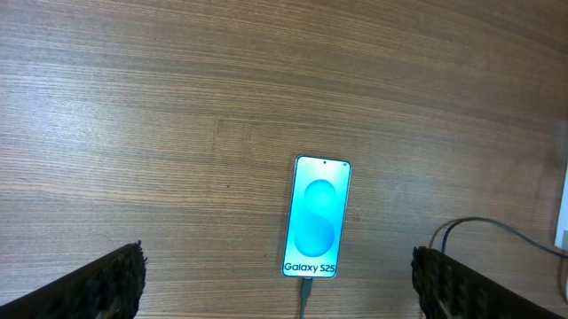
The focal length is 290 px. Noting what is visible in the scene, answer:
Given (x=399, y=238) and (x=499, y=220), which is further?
(x=499, y=220)

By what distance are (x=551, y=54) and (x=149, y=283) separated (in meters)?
0.63

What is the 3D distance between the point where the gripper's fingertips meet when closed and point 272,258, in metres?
0.26

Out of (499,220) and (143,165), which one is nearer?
(143,165)

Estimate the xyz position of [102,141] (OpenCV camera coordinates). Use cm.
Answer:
(-18.9, -2.0, 29.7)

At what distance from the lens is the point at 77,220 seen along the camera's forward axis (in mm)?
295

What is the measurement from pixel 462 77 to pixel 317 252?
31.0 centimetres

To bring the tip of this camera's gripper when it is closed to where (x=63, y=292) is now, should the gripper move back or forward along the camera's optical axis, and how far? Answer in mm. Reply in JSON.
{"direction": "back", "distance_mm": 33}

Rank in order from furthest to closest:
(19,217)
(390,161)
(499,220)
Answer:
1. (499,220)
2. (390,161)
3. (19,217)

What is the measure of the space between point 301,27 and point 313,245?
261 mm

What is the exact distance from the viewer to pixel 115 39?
29.5cm

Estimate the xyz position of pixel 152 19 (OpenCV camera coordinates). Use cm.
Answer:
(-14.0, -15.0, 30.2)

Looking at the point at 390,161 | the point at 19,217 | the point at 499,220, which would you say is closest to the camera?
the point at 19,217

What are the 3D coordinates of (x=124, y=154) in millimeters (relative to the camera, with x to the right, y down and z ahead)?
(-169, -6, 302)

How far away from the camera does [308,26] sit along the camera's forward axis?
1.118 feet

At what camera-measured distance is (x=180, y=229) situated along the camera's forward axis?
12.54 inches

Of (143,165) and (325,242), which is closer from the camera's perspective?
(143,165)

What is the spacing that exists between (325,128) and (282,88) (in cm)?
7.1

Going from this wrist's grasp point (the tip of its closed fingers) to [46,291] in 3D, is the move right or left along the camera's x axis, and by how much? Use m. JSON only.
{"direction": "left", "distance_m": 0.051}

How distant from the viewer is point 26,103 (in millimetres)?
280

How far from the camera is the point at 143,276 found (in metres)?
0.10

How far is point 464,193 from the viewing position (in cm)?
40.4

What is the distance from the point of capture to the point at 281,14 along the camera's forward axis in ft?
1.09

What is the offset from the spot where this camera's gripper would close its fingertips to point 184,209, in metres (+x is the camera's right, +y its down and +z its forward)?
(-0.110, 0.021, 0.223)

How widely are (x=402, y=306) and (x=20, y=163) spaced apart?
477 millimetres

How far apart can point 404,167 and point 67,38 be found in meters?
0.41

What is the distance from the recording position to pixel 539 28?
1.378 feet
